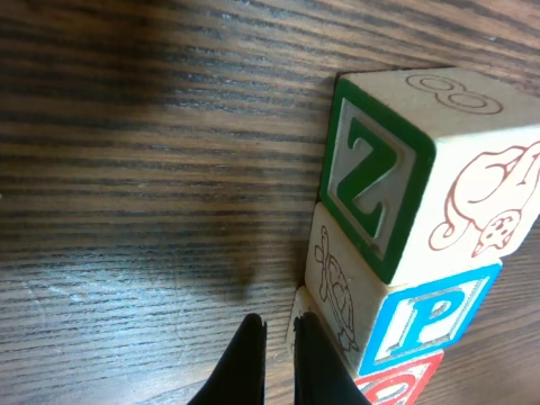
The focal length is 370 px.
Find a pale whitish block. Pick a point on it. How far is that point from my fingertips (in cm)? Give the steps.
Where the fingertips would meet: at (271, 332), depth ≈ 9.5 cm
Pale whitish block: at (392, 322), depth ≈ 7.3 cm
Ahead = object depth - fingertip depth = 7.3 - 9.5 = -2.2 cm
Right of the fingertips ≈ 2.4 cm
Down from the fingertips ≈ -1.0 cm
Total distance = √(ahead² + right² + down²) = √((-2.2)² + 2.4² + (-1.0)²) = 3.4 cm
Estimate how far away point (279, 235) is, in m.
0.09
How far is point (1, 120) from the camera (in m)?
0.06
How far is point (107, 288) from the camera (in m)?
0.08
